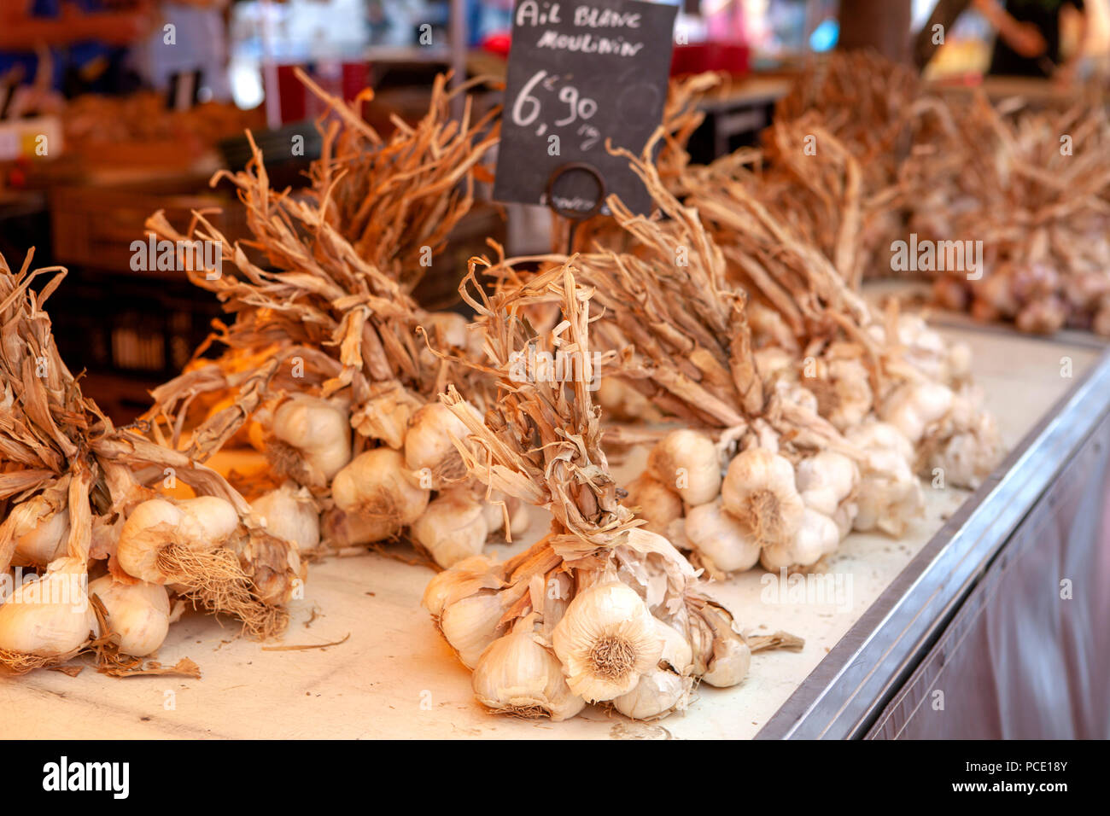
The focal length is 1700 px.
Ignore everything else; how wide is the metal clip on sign at pixel column 567, row 211? I need it in metres. Format: JSON
=> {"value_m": 0.05}
What distance separates the metal clip on sign at pixel column 567, row 211 from the bunch of garlic at pixel column 587, row 633? I need it in metres. Format: JSON
=> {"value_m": 0.47}
Which is closer to where the photo was taken from, the metal clip on sign at pixel column 567, row 211 or the bunch of garlic at pixel column 587, row 633? Format: JSON
=> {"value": "bunch of garlic"}
